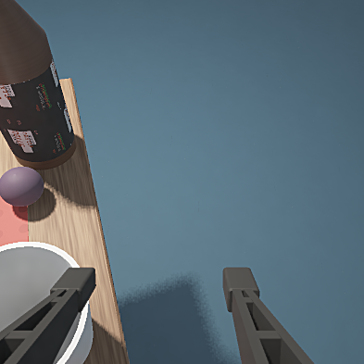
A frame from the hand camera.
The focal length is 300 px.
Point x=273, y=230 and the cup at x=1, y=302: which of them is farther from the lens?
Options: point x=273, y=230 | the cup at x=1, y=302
point x=273, y=230
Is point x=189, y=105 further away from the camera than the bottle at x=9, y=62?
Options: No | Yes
Yes
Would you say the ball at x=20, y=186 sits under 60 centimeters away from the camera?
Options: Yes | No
Yes
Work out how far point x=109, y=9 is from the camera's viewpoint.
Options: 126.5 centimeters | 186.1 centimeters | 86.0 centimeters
186.1 centimeters
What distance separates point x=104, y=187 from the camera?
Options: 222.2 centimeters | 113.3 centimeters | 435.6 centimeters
113.3 centimeters
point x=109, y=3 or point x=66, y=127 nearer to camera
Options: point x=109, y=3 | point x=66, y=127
point x=66, y=127
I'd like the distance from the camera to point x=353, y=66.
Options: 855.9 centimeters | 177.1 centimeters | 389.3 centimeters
177.1 centimeters
